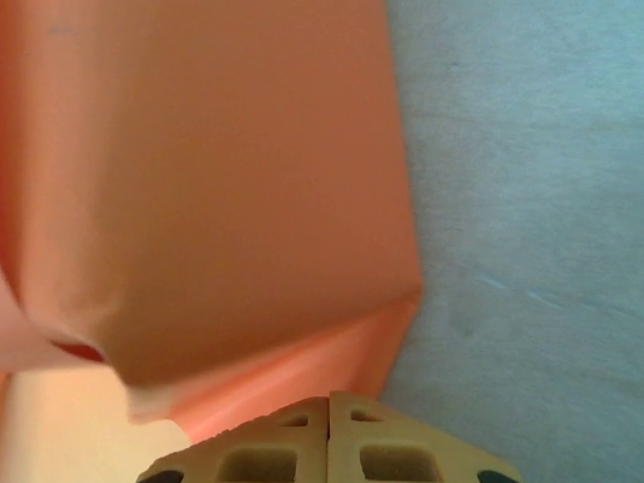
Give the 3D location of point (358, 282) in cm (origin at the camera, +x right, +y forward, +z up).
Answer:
(0.7, 9.6, -0.8)

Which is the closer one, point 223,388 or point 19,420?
point 223,388

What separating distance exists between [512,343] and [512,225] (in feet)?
0.07

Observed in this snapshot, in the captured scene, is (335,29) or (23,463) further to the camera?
(23,463)

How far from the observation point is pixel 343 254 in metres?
0.10

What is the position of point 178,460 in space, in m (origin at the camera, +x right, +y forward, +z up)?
(-0.020, 0.067, -0.031)

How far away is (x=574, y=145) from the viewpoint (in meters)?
0.09

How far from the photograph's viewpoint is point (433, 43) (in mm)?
99

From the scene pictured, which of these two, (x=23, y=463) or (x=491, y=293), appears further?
(x=23, y=463)

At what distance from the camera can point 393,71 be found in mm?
102

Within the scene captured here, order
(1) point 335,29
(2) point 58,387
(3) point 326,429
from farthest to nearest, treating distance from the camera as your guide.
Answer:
(2) point 58,387 → (1) point 335,29 → (3) point 326,429

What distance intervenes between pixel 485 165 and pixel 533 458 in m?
0.06

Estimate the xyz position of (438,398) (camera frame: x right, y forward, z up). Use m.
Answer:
(0.024, 0.094, -0.031)

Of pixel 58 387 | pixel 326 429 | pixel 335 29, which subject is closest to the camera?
pixel 326 429

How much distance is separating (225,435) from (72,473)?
0.355 ft

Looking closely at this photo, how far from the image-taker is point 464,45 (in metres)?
0.10

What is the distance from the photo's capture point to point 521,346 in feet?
0.29

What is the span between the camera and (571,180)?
0.09 meters

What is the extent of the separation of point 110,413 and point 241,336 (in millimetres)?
78

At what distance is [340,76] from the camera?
0.330ft

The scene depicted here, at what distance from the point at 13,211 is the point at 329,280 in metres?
0.06

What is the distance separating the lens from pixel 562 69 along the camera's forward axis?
0.09 m
